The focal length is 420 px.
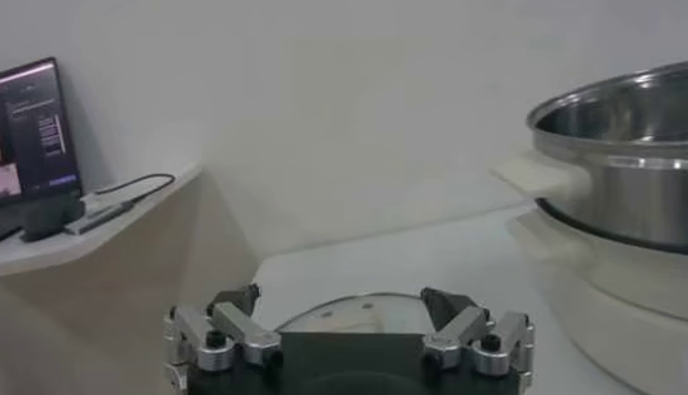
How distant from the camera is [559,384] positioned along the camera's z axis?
15.26 inches

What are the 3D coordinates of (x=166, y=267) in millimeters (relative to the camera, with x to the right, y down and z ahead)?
(-358, 140, 827)

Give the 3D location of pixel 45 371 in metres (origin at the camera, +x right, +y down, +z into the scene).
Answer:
(-0.691, 0.401, 0.932)

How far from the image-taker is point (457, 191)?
28.96 inches

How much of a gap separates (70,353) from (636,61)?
123.0 cm

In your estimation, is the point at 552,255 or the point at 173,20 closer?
the point at 552,255

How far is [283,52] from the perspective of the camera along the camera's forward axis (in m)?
0.688

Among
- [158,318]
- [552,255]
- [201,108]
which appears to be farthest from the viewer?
[158,318]

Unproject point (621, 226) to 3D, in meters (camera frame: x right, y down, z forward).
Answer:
(0.194, 0.020, 0.300)

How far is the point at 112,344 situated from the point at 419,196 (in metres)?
0.736

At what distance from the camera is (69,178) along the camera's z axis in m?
0.723

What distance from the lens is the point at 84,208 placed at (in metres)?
0.550

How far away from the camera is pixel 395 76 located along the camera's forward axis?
2.255 feet

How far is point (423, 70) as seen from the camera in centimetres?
68.1

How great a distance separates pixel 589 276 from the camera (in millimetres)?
343

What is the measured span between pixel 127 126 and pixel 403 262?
0.548 metres

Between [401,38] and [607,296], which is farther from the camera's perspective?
[401,38]

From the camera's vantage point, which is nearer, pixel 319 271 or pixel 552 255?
pixel 552 255

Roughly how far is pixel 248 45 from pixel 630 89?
540 millimetres

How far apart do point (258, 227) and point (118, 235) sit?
0.945ft

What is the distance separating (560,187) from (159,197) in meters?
0.505

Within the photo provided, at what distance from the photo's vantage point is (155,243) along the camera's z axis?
813 millimetres

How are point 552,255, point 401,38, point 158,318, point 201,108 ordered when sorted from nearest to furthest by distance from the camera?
point 552,255
point 401,38
point 201,108
point 158,318
